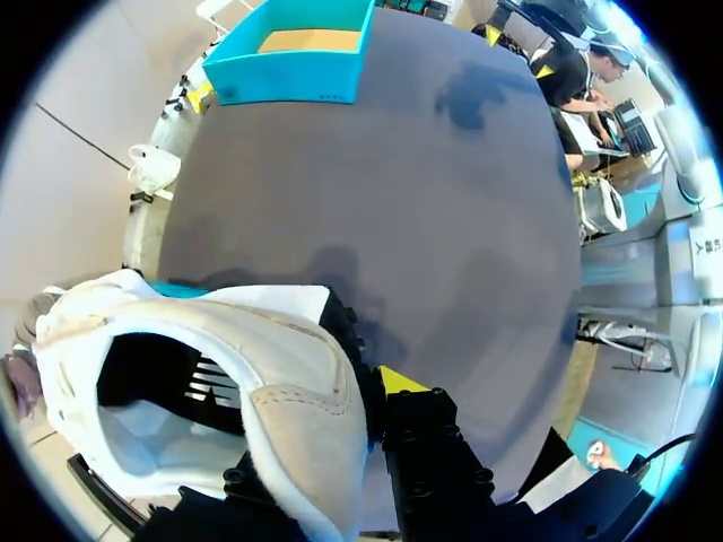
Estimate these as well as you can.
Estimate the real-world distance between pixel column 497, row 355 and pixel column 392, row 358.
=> 219 millimeters
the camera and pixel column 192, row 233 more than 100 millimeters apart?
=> Yes
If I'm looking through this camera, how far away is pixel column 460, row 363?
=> 388 millimeters
